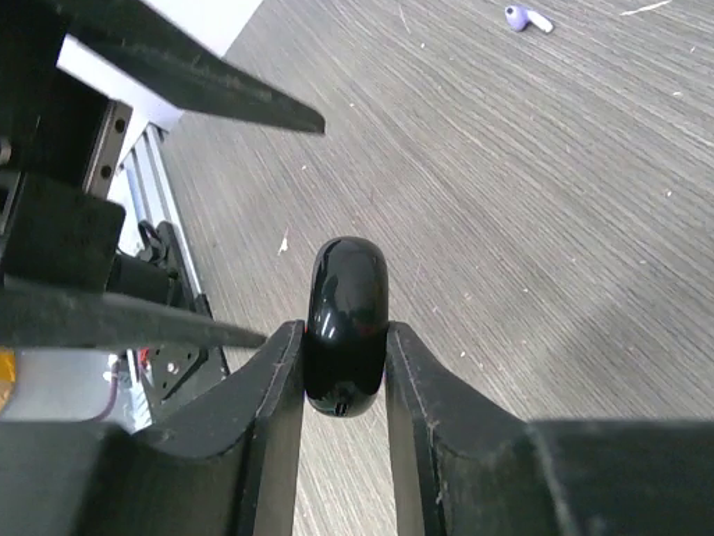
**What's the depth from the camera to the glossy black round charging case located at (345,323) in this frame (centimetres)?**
13.0 centimetres

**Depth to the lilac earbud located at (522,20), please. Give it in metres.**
0.342 metres

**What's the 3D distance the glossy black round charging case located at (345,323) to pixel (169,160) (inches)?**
23.1 inches

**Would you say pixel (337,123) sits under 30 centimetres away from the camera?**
Nope

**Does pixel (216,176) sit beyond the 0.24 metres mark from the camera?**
Yep

